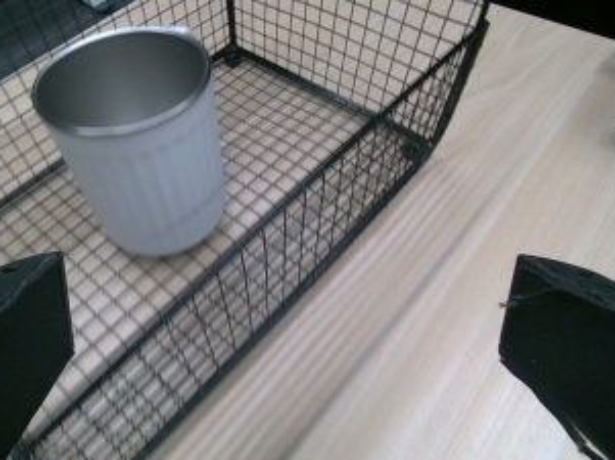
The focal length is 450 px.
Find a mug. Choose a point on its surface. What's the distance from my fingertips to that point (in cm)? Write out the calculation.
Where the fingertips would meet: pixel (283, 275), depth ~ 11.4 cm
Mug: pixel (131, 144), depth ~ 19.4 cm
Ahead = object depth - fingertip depth = 19.4 - 11.4 = 8.0 cm
Right of the fingertips ~ -5.9 cm
Down from the fingertips ~ -5.2 cm
Distance = sqrt(ahead**2 + right**2 + down**2) = sqrt(8.0**2 + (-5.9)**2 + (-5.2)**2) = 11.2 cm
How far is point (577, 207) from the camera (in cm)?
29.1
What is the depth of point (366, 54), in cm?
39.3
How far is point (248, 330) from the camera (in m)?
0.26
